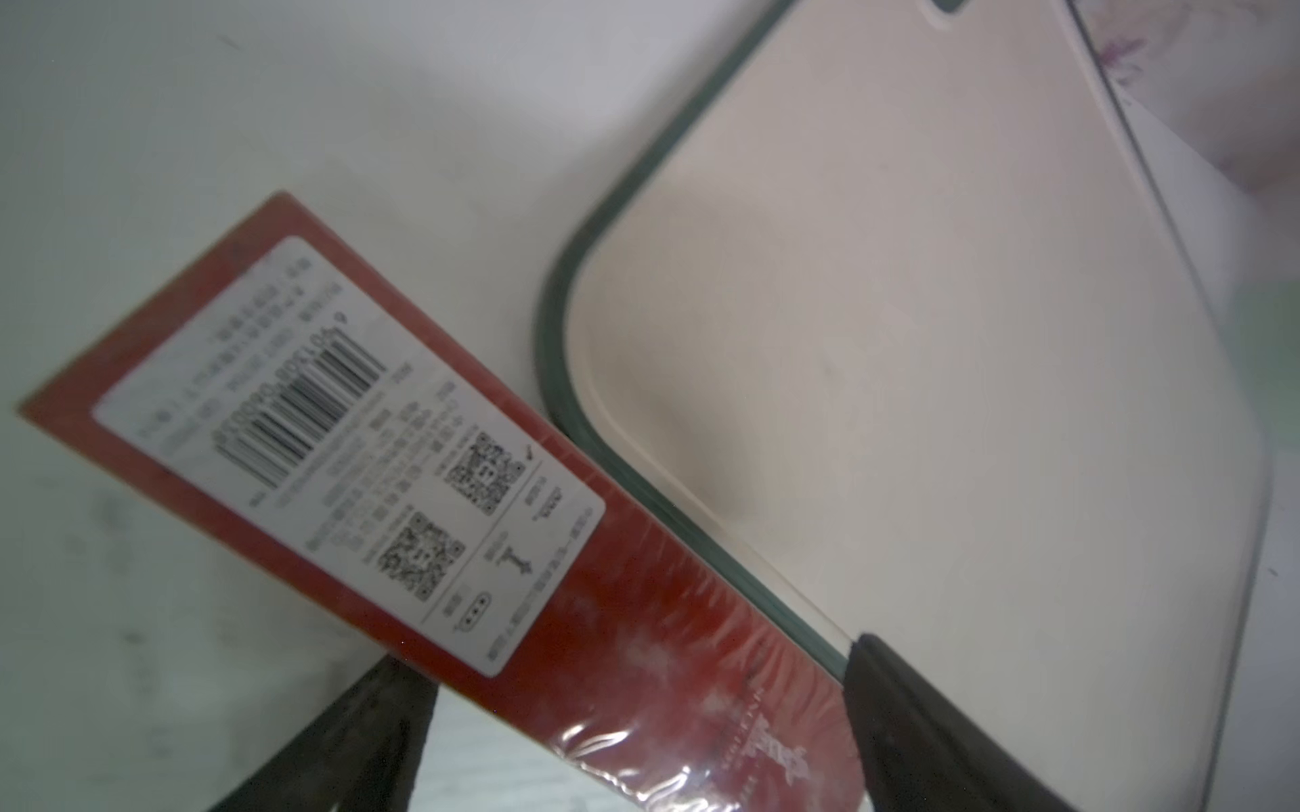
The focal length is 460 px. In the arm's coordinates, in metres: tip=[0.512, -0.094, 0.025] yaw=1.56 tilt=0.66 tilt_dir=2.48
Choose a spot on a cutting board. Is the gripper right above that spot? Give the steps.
Cutting board: pixel (882, 350)
Spot straight below the gripper: (623, 633)
Gap right in the image: about 0.083 m
Gap up in the image: about 0.067 m
Image right, in the arm's axes = (cos(yaw), sin(yaw)) = (cos(1.56), sin(1.56)) = (0.011, 1.000)
Image up, in the arm's axes = (-sin(yaw), cos(yaw)) = (-1.000, 0.011)
Move = gap right * image right + gap up * image up = 0.083 * (0.011, 1.000) + 0.067 * (-1.000, 0.011) = (-0.066, 0.084) m
Goal = tip + move = (0.512, -0.094) + (-0.066, 0.084) = (0.446, -0.010) m
Length of the move = sqrt((-0.066)^2 + 0.084^2) = 0.107 m
Lined up (within 0.02 m)? 0.107 >= 0.02, so no
